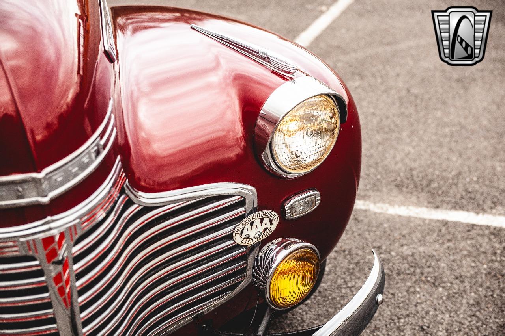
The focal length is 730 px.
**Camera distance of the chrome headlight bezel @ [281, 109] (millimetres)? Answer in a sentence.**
The estimated depth of the chrome headlight bezel @ [281, 109] from the camera is 1625 mm.

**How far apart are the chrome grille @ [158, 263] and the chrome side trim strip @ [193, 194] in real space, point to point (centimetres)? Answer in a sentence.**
The vector from the chrome grille @ [158, 263] to the chrome side trim strip @ [193, 194] has a length of 17.2 cm.

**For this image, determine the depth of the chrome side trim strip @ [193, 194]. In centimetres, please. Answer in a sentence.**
The chrome side trim strip @ [193, 194] has a depth from the camera of 155.7 cm.

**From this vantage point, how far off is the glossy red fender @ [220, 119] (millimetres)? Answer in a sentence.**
In camera coordinates, the glossy red fender @ [220, 119] has a depth of 1632 mm.

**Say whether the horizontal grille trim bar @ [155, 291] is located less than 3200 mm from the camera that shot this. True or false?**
true

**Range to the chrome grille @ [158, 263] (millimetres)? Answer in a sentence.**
The z-distance from the camera to the chrome grille @ [158, 263] is 1580 mm.

